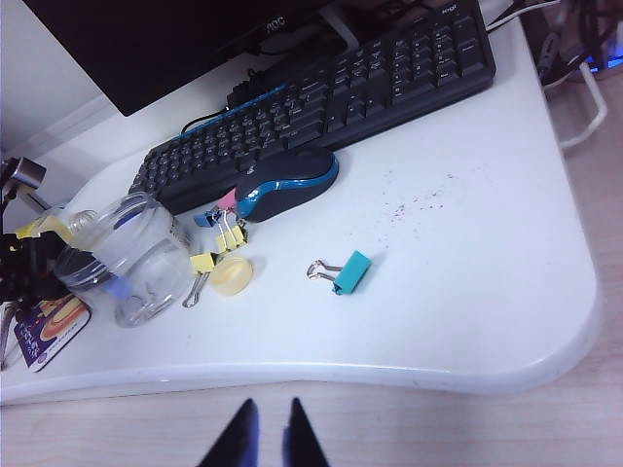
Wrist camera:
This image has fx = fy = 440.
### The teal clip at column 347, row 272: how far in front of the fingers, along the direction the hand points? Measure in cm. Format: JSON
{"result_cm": 15.0}

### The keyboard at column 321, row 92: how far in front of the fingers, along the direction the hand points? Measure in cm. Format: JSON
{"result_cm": 39.0}

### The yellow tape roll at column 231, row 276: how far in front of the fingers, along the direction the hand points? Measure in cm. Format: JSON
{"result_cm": 20.2}

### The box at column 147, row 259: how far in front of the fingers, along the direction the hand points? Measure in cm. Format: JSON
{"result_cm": 22.7}

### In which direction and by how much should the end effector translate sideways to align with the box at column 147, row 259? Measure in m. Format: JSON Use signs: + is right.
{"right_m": -0.132}

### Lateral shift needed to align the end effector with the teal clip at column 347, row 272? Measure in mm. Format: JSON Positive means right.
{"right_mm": 24}

